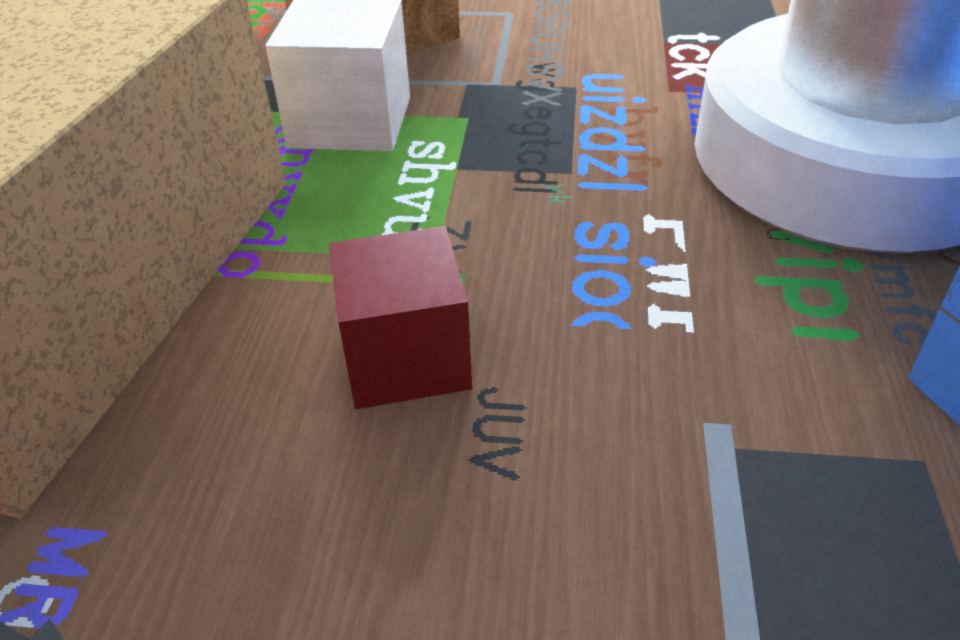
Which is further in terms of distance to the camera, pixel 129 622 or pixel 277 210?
pixel 277 210

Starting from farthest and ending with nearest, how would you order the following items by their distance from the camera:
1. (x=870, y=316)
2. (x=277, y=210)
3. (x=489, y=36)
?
(x=489, y=36), (x=277, y=210), (x=870, y=316)

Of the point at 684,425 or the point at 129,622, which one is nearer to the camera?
the point at 129,622

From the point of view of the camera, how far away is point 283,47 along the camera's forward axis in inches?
11.78

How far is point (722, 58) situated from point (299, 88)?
150 millimetres

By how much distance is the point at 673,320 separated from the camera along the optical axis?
252mm

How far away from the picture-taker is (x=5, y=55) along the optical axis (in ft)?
0.744

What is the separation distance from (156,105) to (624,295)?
14.3cm

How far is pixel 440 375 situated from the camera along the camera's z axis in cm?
22.8

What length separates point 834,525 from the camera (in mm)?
200

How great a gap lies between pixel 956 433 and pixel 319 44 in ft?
0.759

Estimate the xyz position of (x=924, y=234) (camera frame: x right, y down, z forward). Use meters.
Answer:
(0.136, -0.026, 0.262)

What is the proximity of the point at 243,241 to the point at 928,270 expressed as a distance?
0.219m

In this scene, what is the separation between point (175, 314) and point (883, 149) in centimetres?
21.5

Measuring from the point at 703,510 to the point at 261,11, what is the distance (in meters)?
0.334

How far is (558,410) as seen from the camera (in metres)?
0.228

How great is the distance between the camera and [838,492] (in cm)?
20.6

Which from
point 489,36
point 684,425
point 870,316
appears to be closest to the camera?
point 684,425

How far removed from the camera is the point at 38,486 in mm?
210

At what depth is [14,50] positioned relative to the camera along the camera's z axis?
22.9 centimetres

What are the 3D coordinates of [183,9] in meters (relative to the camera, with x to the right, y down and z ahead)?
(-0.085, -0.089, 0.246)

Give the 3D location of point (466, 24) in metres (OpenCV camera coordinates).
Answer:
(-0.006, -0.139, 0.404)

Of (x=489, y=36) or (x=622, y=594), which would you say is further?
(x=489, y=36)
